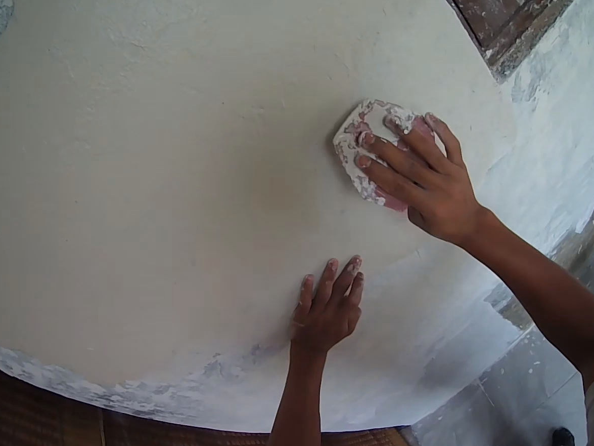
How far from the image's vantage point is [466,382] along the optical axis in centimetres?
105.8

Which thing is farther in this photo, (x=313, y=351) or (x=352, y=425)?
(x=352, y=425)

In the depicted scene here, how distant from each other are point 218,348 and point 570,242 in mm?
979

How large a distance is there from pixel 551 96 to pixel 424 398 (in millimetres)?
1091

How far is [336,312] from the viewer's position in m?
0.422

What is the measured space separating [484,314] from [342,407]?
0.468 metres

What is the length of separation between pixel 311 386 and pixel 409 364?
437 mm

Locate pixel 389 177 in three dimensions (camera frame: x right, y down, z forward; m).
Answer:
(0.086, -0.043, 0.277)

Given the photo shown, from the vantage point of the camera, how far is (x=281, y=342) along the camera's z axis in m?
0.483

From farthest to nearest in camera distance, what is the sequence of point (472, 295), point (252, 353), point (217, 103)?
point (472, 295) → point (252, 353) → point (217, 103)

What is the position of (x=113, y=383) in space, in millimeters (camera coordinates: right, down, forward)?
(-345, 291, 445)

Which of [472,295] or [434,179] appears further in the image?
[472,295]

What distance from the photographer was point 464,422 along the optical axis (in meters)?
1.000

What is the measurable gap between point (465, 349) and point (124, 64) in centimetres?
102.8

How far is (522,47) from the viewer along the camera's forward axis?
0.300m

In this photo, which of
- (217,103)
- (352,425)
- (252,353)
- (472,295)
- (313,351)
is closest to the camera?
(217,103)

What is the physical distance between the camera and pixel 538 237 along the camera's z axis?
56.4 centimetres

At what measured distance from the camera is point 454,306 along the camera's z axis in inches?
23.93

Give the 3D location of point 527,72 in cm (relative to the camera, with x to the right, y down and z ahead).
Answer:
(31.5, -21.4, 30.3)

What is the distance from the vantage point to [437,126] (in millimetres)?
268

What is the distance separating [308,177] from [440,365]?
789 mm

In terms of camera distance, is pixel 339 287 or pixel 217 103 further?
pixel 339 287

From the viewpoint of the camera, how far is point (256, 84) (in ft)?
0.847
